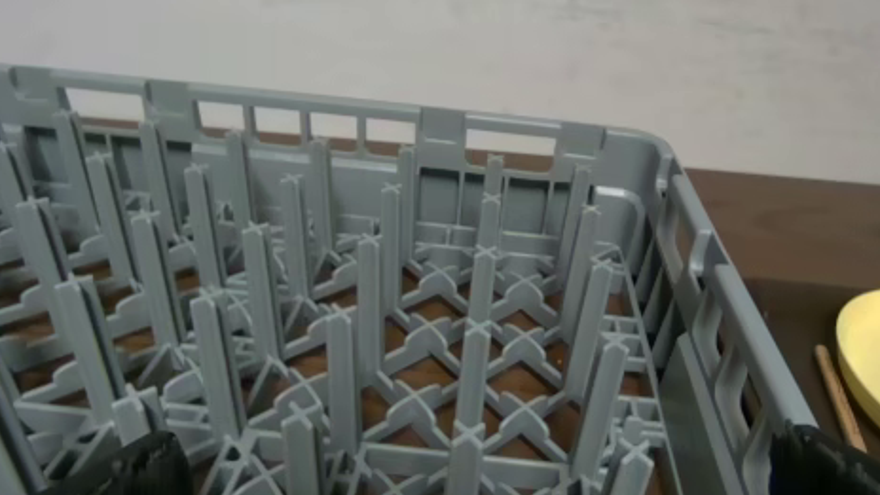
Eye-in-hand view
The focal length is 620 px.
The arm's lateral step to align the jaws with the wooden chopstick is 19.3 centimetres to the right.
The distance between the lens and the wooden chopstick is 31.9 centimetres.
